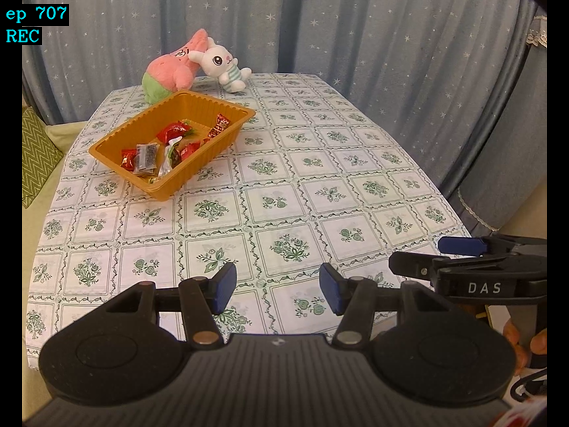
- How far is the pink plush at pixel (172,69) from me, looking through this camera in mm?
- Roughly 514 mm
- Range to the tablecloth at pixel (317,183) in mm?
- Roughly 433 mm
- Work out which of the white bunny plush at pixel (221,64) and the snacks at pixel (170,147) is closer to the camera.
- The snacks
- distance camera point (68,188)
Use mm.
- Roughly 353 mm
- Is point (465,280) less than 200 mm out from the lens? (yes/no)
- Yes
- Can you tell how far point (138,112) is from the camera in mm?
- Roughly 556 mm
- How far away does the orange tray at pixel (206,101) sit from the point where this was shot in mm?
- Roughly 485 mm
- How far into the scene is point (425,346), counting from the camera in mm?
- Roughly 49 mm
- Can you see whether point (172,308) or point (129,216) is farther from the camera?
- Point (129,216)
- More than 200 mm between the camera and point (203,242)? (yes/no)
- Yes
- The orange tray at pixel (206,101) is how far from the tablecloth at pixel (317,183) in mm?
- Roughly 300 mm
